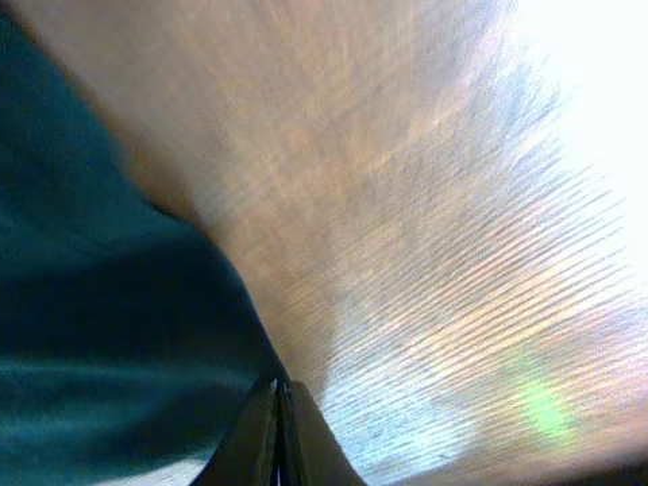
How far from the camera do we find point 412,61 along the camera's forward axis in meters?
0.075

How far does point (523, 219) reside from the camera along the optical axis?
0.298ft

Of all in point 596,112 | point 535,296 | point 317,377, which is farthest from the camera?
point 317,377

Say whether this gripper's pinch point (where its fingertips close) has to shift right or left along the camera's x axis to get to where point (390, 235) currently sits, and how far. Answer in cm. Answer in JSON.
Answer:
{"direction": "right", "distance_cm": 2.4}

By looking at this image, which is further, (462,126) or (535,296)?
(535,296)

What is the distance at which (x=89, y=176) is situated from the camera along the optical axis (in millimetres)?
88

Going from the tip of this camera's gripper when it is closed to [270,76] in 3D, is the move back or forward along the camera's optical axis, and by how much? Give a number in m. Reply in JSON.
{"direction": "back", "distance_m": 0.017}

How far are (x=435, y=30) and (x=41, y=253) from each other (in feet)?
0.321

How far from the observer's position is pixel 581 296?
101 millimetres

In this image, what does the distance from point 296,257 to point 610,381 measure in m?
0.084

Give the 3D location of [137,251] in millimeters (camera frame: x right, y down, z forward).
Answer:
(-44, 2, 100)

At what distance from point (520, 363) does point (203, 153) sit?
0.092 meters

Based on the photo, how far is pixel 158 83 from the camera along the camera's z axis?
0.078 meters

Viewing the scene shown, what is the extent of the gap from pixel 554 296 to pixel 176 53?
0.093 m

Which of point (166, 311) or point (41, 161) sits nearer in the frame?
point (41, 161)

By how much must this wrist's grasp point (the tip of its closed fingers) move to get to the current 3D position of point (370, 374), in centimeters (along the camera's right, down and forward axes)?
(2.3, 0.1, 2.6)

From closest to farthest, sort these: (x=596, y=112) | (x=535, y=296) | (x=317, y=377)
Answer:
1. (x=596, y=112)
2. (x=535, y=296)
3. (x=317, y=377)

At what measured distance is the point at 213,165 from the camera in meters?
0.088

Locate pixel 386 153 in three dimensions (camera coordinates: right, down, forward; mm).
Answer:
(12, -17, 84)

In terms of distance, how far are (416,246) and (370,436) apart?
72mm

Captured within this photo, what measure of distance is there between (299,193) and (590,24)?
55mm

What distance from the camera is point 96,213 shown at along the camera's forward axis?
93mm

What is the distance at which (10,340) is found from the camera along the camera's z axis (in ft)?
0.379

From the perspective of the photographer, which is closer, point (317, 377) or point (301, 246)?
point (301, 246)

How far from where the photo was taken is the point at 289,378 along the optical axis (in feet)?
0.407

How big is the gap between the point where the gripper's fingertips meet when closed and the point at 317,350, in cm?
2.5

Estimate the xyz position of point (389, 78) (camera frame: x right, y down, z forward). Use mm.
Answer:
(11, -28, 76)
